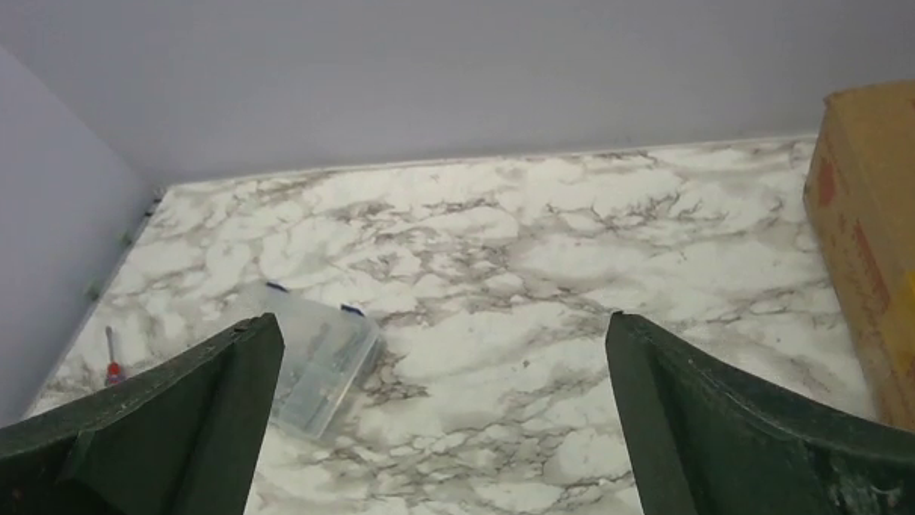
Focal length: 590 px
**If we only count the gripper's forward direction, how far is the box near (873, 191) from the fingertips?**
0.230 m

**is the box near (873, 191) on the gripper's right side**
yes

